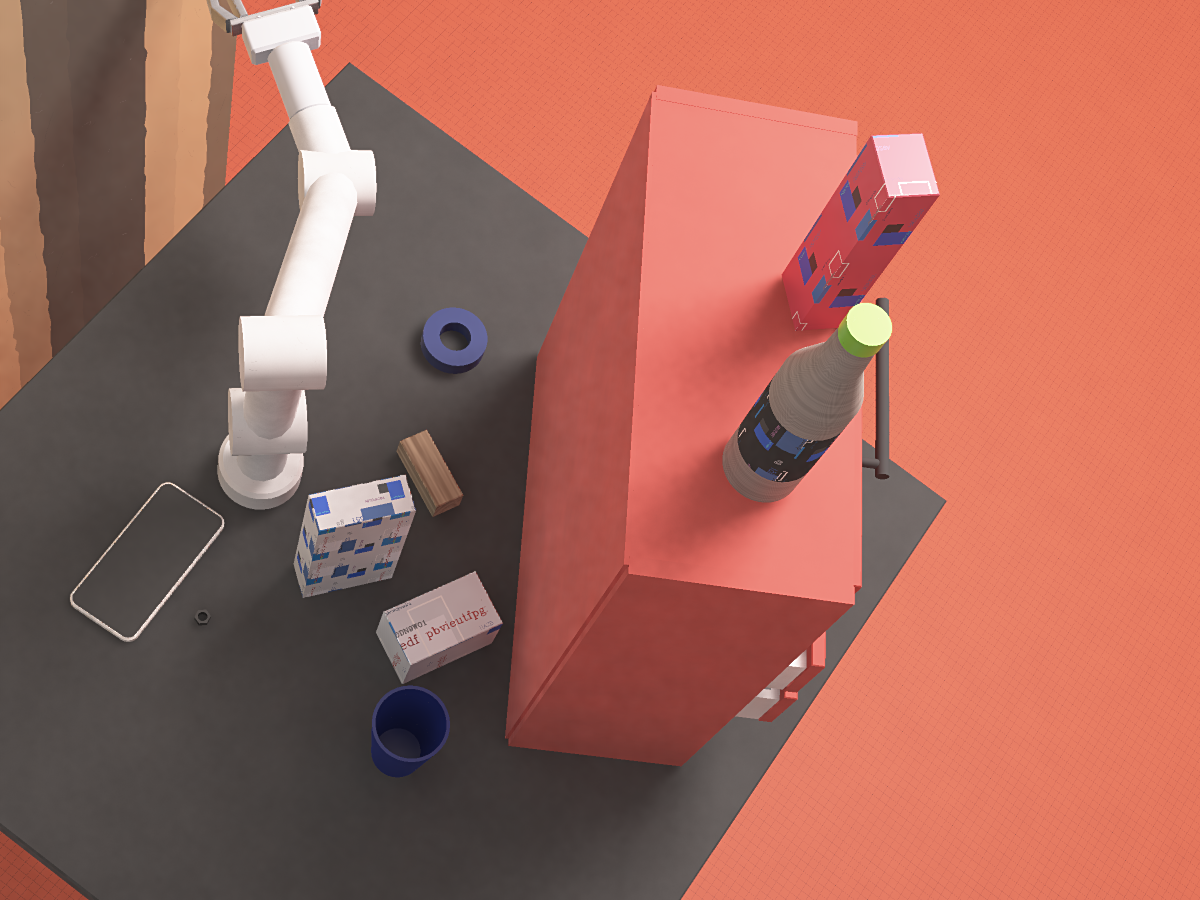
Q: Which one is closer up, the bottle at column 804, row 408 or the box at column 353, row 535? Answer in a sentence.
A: The bottle is closer.
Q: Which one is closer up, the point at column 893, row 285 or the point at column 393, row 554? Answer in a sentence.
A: The point at column 393, row 554 is closer.
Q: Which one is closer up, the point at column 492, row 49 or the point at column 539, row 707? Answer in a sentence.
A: The point at column 539, row 707 is closer.
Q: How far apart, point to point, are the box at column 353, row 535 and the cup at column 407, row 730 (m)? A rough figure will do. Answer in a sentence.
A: I get 0.2 m.
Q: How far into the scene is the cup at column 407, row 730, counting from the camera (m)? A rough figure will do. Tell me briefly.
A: Estimated at 1.8 m.
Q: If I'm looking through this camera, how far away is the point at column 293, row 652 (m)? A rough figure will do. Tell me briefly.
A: Maybe 1.8 m.
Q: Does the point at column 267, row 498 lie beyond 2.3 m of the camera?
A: No
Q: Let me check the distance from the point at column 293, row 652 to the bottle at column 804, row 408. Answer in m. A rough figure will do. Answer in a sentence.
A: The distance is about 0.7 m.
